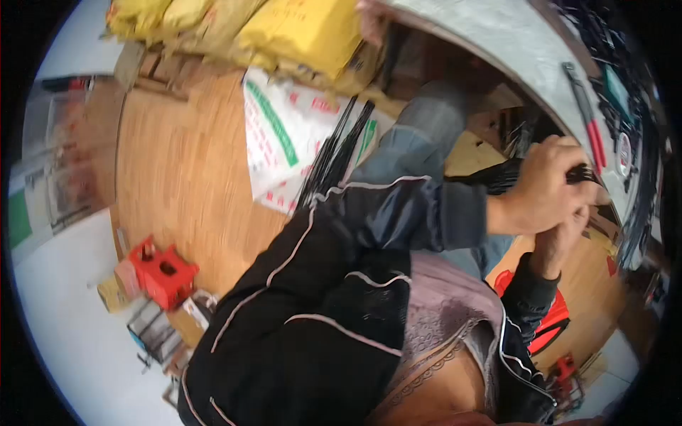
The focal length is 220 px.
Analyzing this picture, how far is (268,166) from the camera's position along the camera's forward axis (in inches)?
41.29

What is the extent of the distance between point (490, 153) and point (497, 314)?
1.000 meters

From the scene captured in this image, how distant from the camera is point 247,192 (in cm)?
115.0

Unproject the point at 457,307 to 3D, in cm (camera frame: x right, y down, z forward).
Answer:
(11.6, 9.8, 18.6)

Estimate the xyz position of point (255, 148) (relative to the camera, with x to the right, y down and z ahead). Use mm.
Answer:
(-455, -320, 1025)

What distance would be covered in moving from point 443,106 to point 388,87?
0.637m

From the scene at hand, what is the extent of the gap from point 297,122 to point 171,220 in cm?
134.3

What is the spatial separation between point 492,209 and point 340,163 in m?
0.859

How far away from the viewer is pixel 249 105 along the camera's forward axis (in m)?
0.961

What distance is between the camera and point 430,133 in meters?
0.362

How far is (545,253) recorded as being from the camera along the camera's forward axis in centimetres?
17.9

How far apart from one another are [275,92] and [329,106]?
0.281 meters

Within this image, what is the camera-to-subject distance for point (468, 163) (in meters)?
0.915

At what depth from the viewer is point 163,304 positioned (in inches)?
45.11

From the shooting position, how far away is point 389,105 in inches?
34.84

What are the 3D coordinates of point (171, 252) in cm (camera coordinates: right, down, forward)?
(-148.7, 35.1, 141.5)

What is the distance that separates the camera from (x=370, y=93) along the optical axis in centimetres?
89.2
